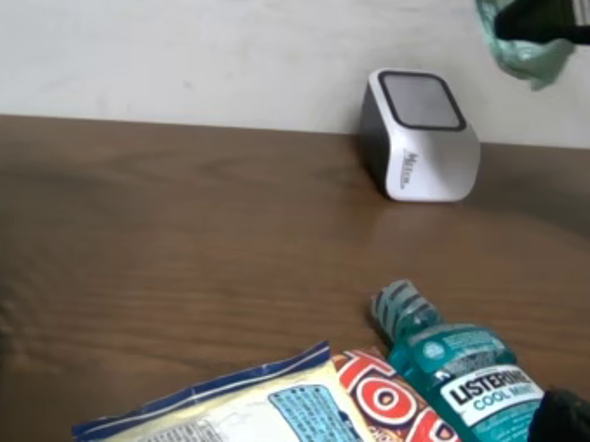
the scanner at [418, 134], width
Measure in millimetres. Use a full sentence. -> The scanner at [418, 134] has a width of 113 millimetres.
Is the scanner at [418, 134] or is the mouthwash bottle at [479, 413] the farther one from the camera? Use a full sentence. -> In terms of distance to the camera, between the scanner at [418, 134] and the mouthwash bottle at [479, 413] the larger belongs to the scanner.
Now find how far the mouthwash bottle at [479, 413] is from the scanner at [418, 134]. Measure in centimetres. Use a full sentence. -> The scanner at [418, 134] and the mouthwash bottle at [479, 413] sit about 27.2 centimetres from each other.
